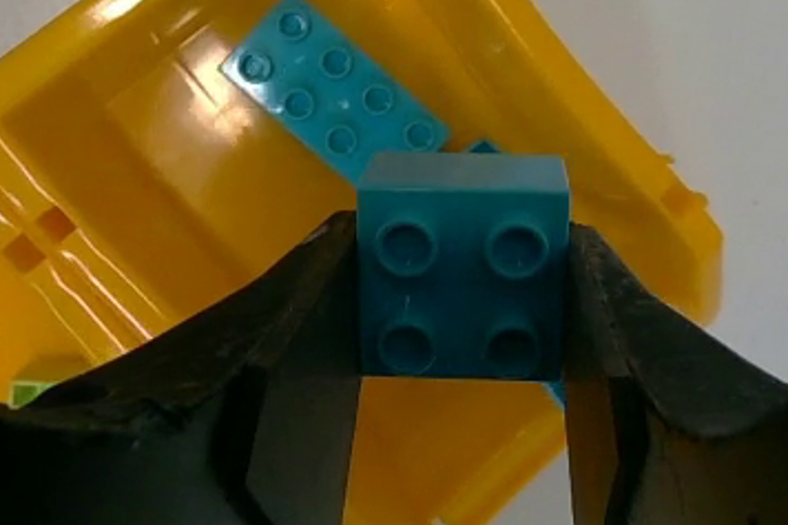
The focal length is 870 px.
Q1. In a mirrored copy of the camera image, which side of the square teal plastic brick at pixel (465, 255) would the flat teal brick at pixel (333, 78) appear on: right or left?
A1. right

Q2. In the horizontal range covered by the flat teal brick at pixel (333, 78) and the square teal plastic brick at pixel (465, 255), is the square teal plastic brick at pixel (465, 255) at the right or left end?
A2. right

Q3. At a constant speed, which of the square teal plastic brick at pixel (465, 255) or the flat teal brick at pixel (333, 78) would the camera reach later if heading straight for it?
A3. the flat teal brick

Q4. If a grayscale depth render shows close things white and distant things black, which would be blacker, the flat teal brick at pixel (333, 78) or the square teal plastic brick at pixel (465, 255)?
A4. the flat teal brick

